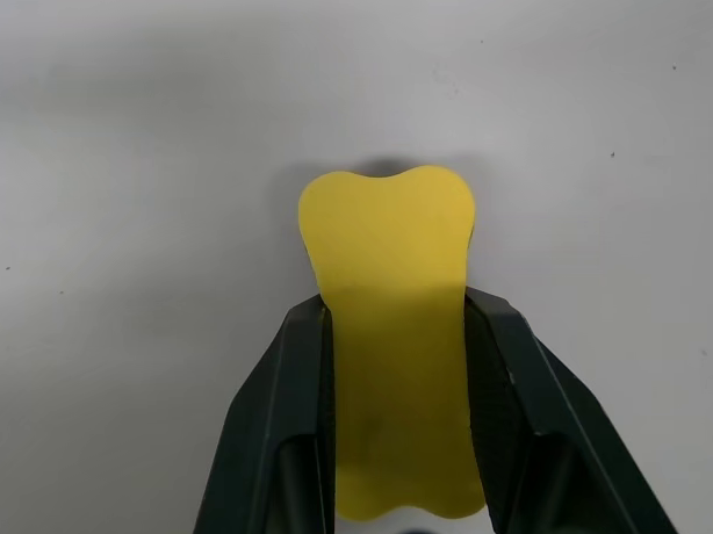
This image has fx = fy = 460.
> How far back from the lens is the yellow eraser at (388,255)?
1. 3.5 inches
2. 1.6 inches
1
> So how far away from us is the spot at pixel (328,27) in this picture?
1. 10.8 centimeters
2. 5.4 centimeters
1
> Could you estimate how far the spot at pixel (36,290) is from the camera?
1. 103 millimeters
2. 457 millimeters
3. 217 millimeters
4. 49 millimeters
1
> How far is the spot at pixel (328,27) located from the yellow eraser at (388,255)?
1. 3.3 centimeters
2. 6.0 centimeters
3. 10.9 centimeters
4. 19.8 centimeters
2
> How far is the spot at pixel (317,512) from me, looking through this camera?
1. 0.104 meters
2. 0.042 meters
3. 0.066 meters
3
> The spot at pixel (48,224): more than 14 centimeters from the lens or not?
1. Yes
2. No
2
